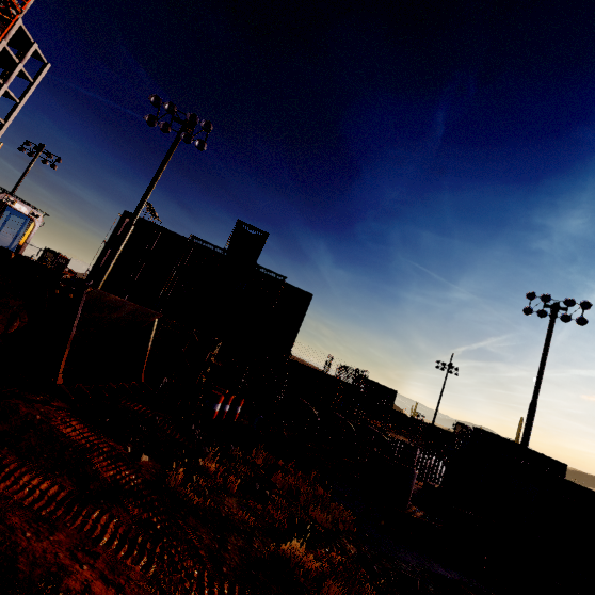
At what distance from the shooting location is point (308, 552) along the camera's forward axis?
20.9ft

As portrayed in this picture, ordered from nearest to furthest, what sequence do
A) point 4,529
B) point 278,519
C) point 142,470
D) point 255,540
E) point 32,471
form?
point 4,529 → point 32,471 → point 255,540 → point 142,470 → point 278,519

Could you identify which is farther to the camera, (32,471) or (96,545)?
(32,471)

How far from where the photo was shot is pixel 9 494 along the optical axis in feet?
15.1

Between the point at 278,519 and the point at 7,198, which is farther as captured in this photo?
the point at 7,198

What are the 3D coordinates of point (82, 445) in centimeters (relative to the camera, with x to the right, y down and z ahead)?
(-404, 276, 657)

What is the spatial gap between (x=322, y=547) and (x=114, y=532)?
12.9 ft

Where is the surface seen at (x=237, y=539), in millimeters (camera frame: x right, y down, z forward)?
(-996, 3981, 5847)

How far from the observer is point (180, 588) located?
14.0 ft

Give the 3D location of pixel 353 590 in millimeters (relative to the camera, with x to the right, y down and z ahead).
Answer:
(898, 4661, 5677)

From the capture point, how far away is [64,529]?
14.6 feet

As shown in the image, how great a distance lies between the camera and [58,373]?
7.34 meters

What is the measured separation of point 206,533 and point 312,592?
6.00 feet

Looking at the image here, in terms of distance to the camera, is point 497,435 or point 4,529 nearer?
point 4,529

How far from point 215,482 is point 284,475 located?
290 centimetres

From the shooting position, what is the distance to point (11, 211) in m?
11.2

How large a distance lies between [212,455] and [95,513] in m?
3.94

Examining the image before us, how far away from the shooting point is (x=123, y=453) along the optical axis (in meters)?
6.90

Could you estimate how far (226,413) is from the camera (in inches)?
555

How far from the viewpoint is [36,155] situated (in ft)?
87.9

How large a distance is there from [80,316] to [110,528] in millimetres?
5404

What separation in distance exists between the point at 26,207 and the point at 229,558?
37.0 feet

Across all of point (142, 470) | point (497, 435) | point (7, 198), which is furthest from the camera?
point (497, 435)
